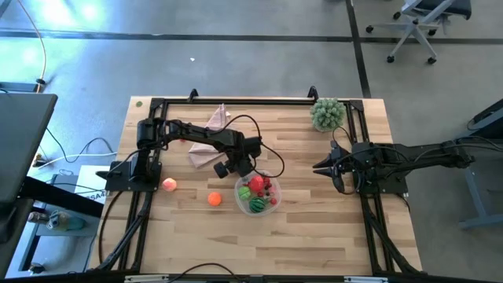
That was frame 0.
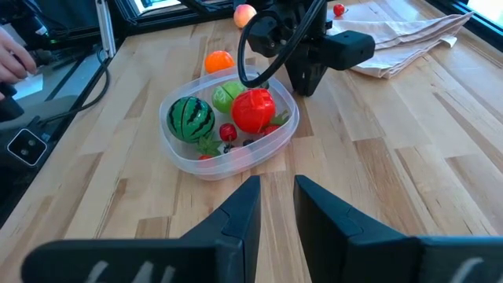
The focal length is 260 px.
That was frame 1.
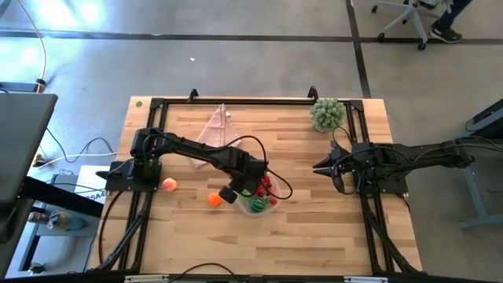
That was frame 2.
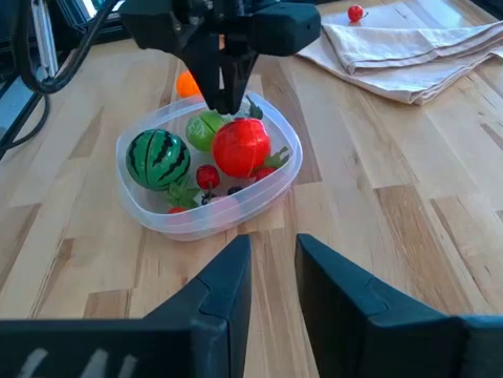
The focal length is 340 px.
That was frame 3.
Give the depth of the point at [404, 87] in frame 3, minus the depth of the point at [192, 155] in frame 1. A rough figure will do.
7 cm
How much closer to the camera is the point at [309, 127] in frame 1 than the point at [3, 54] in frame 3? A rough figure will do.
32 cm
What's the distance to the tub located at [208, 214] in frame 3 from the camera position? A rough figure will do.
Roughly 27 cm
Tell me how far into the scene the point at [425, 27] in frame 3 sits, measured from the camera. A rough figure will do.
Roughly 52 cm
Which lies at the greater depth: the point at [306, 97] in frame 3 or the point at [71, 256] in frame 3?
The point at [306, 97] in frame 3
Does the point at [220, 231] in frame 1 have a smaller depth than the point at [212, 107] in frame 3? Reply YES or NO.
YES
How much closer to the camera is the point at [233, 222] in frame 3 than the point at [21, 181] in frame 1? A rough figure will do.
6 cm
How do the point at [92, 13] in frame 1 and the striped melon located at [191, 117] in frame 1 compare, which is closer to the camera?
The striped melon located at [191, 117] in frame 1
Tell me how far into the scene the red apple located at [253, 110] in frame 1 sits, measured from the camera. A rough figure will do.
Roughly 30 cm
